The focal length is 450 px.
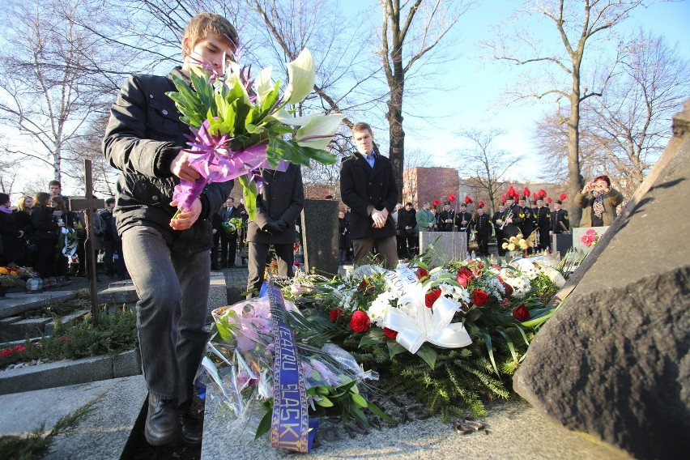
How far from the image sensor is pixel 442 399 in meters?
1.91

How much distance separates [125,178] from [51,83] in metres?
12.3

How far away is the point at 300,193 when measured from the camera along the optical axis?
538 centimetres

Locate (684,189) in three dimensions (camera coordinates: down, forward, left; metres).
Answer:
(-0.13, 1.49, -1.13)

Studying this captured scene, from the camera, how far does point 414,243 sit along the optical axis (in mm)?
15047

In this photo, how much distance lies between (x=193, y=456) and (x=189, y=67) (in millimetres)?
1869

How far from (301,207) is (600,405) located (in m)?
4.32

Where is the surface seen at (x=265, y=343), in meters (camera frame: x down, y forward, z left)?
(0.56, 2.19, 0.39)

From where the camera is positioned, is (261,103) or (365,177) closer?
(261,103)

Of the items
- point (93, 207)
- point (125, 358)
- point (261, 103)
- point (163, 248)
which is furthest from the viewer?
point (93, 207)

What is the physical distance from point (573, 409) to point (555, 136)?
31150 mm

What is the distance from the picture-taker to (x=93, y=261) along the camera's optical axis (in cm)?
437

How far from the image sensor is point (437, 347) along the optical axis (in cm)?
216

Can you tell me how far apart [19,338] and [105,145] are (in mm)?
4150

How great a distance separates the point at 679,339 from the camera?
1.23 m

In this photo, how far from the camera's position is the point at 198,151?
5.14 ft

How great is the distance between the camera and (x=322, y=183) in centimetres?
2573

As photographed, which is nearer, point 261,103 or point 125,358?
point 261,103

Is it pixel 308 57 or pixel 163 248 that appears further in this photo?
pixel 163 248

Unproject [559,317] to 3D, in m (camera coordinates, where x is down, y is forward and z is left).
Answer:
(0.27, 1.37, -0.66)

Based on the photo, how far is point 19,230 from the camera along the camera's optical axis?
8242 mm

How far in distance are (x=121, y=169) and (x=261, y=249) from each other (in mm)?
2995

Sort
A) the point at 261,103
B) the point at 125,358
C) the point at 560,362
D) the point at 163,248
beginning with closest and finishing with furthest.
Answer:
the point at 560,362 < the point at 261,103 < the point at 163,248 < the point at 125,358
